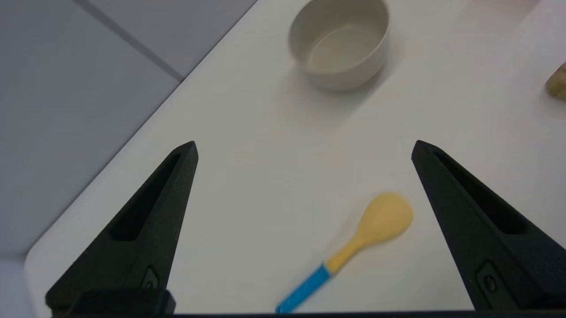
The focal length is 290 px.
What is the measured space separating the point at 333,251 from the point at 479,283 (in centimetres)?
22.8

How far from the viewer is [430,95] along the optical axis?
0.31 meters

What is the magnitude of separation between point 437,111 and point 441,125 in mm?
16

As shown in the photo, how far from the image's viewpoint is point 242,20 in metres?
0.45

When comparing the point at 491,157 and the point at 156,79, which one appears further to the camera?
the point at 156,79

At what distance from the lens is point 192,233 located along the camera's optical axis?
373 mm

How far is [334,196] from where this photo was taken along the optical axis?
31.6 centimetres

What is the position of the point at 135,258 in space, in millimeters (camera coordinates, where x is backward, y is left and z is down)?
(-68, 36, 23)

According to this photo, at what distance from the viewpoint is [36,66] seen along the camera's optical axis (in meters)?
0.35

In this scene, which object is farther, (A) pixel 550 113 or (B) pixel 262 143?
(B) pixel 262 143

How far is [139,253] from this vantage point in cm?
6.9

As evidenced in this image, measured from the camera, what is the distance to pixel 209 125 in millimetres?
415

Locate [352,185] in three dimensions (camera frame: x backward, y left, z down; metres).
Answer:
(-0.312, -0.071, 0.024)

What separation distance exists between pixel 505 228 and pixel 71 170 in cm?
55.0

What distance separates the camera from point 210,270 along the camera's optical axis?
0.35 metres

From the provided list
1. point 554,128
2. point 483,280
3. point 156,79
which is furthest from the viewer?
point 156,79

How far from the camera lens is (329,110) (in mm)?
348

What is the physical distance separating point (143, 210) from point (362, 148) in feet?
0.88

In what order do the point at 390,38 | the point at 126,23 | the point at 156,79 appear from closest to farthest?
the point at 390,38 < the point at 126,23 < the point at 156,79

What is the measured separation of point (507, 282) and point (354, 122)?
0.27 metres

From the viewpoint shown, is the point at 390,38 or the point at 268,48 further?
the point at 268,48

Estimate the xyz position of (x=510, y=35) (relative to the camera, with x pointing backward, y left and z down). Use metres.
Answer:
(-0.292, -0.231, -0.132)

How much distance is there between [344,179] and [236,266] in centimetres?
16.3
